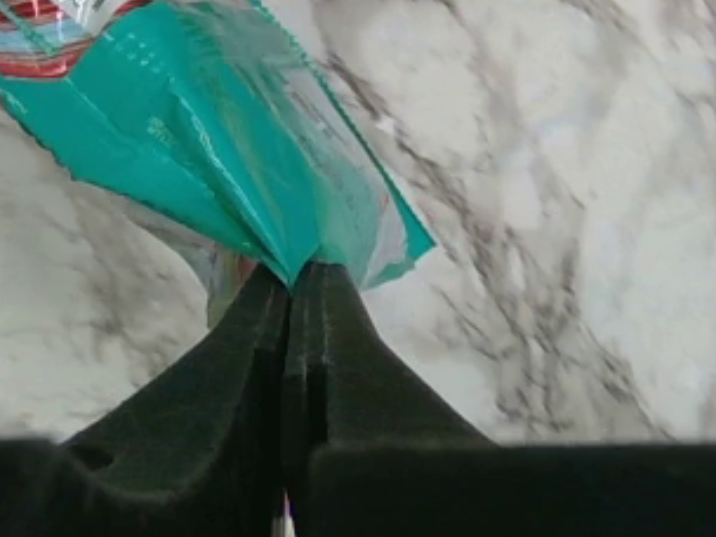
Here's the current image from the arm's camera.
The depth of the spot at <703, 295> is 406 millimetres.
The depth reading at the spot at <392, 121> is 345 millimetres.
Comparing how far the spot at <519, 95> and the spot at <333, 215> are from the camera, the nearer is the spot at <333, 215>.
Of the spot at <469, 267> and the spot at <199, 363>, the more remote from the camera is the spot at <469, 267>.
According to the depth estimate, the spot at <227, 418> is 85 millimetres from the camera.
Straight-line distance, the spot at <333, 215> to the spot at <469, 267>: 215 millimetres.
